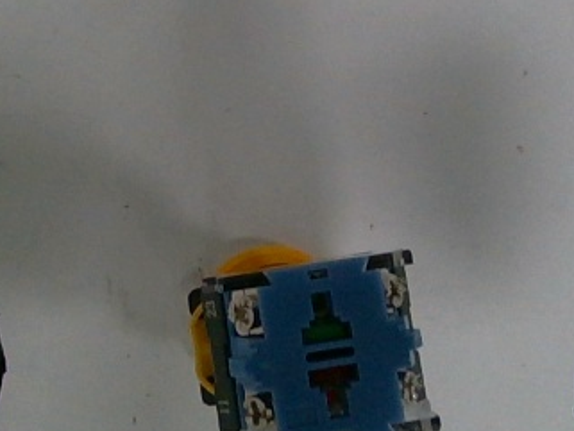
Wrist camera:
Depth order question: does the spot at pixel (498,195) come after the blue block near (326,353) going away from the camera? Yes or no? yes
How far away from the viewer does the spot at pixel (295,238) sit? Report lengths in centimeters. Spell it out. twenty centimetres
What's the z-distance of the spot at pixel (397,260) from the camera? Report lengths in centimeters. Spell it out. twelve centimetres
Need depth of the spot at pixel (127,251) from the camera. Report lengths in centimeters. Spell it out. nineteen centimetres
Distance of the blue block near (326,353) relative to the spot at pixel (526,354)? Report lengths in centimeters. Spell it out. ten centimetres
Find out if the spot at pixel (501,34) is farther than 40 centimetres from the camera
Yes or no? no
